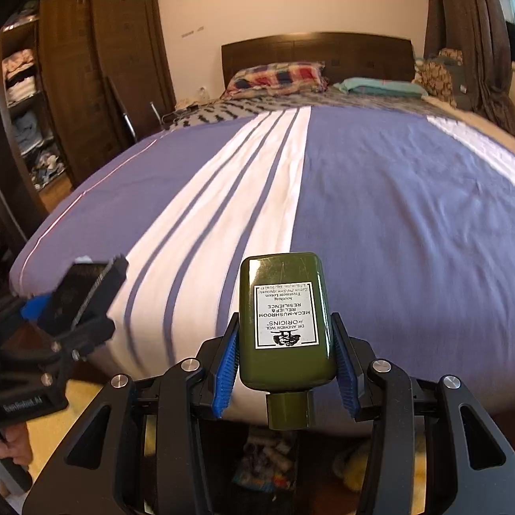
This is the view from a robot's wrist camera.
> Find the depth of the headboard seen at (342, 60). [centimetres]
129.3 centimetres
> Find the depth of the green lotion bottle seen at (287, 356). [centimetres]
9.4 centimetres
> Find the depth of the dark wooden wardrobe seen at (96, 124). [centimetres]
103.0 centimetres
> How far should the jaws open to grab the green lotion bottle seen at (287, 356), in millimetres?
39 millimetres
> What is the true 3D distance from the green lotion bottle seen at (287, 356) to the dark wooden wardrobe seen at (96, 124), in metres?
1.783 metres
